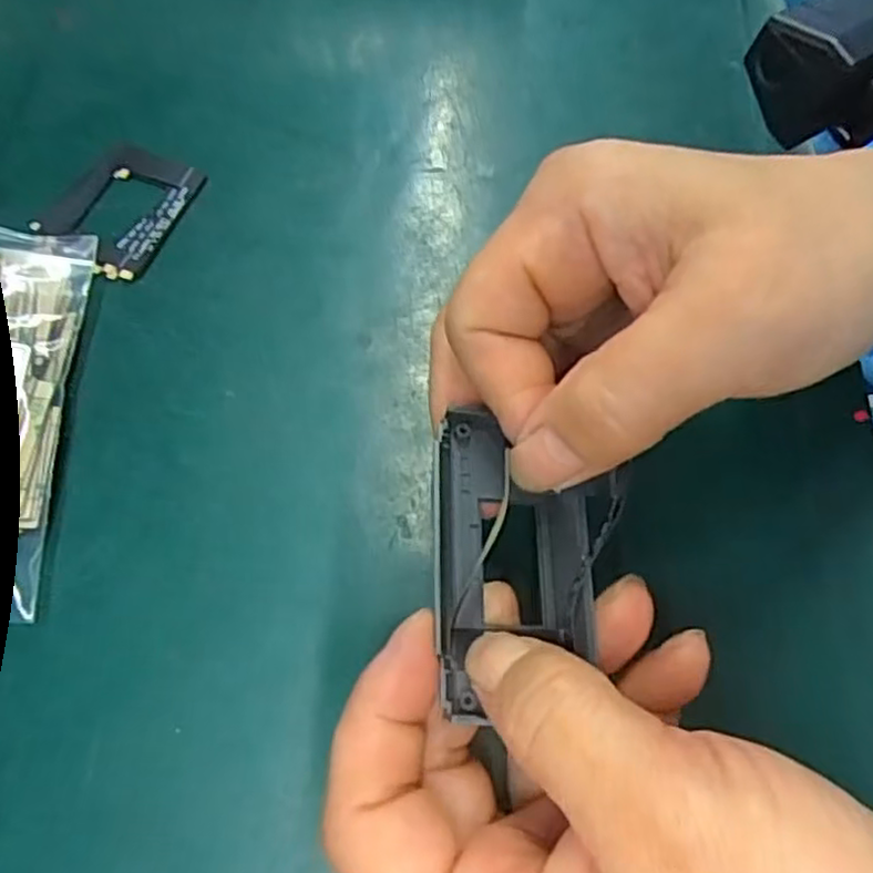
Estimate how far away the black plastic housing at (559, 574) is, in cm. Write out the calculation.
Endpoints: (469, 407), (485, 724)
Actual size ≈ 7.7 cm
Size in pixels = √((485 - 469)² + (724 - 407)²) = 317 px
Focal length ≈ 750 px
Distance from the camera = focal length · actual size / size in pixels = 750 · 7.7 / 317 = 18.2 cm
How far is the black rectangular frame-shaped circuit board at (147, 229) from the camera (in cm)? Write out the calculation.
Endpoints: (175, 161), (98, 274)
Actual size ≈ 5.2 cm
Size in pixels = √((175 - 98)² + (274 - 161)²) = 137 px
Distance from the camera = focal length · actual size / size in pixels = 750 · 5.2 / 137 = 28.5 cm
